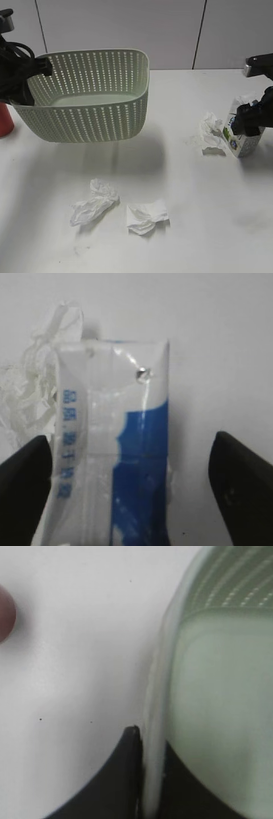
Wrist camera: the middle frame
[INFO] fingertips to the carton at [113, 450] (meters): 0.047
